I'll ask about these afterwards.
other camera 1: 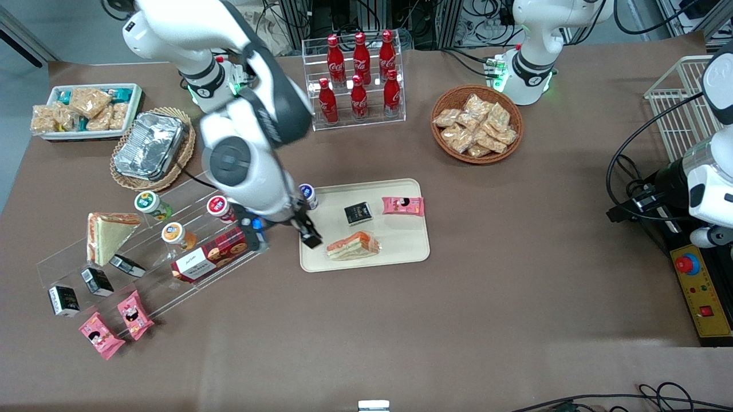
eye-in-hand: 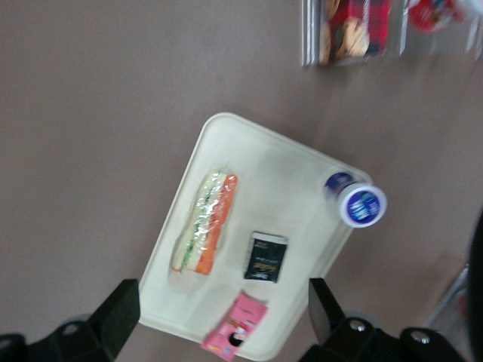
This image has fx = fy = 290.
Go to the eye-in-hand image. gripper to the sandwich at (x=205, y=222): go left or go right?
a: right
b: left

b: left

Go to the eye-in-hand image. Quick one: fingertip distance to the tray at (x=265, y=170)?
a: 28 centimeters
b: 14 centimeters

a: 28 centimeters

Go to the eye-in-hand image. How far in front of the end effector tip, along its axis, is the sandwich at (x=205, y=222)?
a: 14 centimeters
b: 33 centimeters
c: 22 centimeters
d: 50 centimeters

c: 22 centimeters

